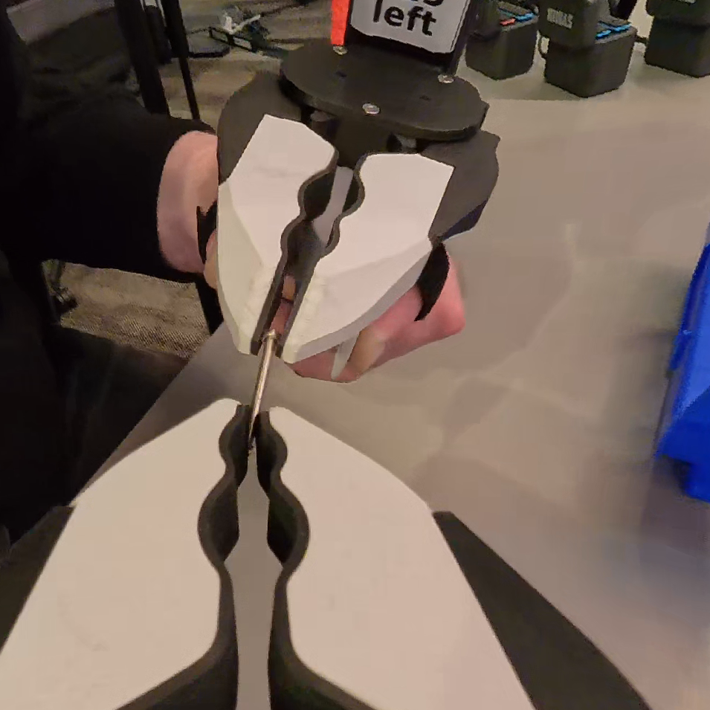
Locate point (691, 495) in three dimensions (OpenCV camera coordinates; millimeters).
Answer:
(150, 69, 299)

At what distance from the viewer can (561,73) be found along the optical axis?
2.275 feet

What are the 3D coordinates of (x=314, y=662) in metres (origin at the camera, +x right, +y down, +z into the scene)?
(-0.005, 0.037, 0.067)

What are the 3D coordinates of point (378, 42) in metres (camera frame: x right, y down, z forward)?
(0.004, -0.113, 0.251)

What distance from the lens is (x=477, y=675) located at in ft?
0.226

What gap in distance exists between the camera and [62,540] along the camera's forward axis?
0.080 meters

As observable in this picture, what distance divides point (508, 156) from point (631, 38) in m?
0.180

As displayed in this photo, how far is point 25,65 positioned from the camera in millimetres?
329

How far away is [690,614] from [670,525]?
4.3cm

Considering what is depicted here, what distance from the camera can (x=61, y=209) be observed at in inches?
12.93

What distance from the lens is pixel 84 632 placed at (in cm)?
6.6

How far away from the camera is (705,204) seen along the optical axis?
0.498 metres

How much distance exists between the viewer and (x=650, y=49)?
0.715 metres

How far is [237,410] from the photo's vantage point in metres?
0.120
